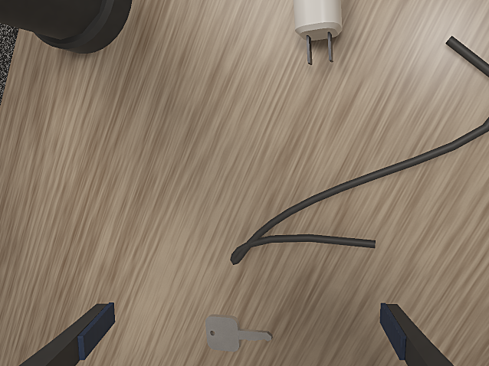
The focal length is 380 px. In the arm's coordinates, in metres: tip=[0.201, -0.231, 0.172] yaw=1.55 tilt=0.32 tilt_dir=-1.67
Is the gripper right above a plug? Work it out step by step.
Plug: pixel (317, 22)
Going straight down, the gripper lands at: (310, 239)
Gap right in the picture ≈ 0.006 m
Gap up in the picture ≈ 0.130 m
Picture right, in the arm's axes = (cos(yaw), sin(yaw)) = (cos(1.55), sin(1.55)) = (0.021, 1.000)
Picture up, in the arm's axes = (-sin(yaw), cos(yaw)) = (-1.000, 0.021)
Move = gap right * picture right + gap up * picture up = 0.006 * (0.021, 1.000) + 0.130 * (-1.000, 0.021) = (-0.130, 0.009) m
Target = tip + move = (0.201, -0.231) + (-0.130, 0.009) = (0.071, -0.222) m
Length of the move = sqrt((-0.130)^2 + 0.009^2) = 0.130 m
Lined up (within 0.02 m)? 0.130 >= 0.02, so no
